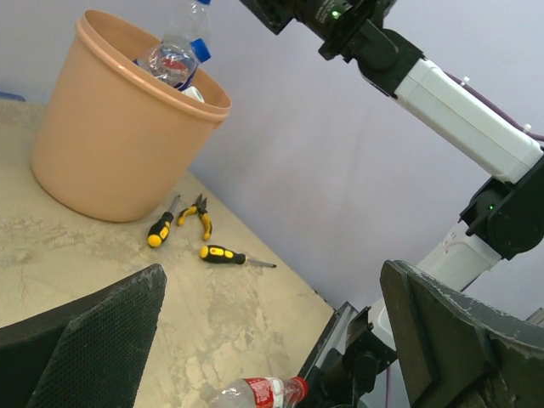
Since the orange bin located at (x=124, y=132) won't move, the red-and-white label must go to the left in the image to meet it.
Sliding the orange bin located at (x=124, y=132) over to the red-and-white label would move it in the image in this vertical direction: down.
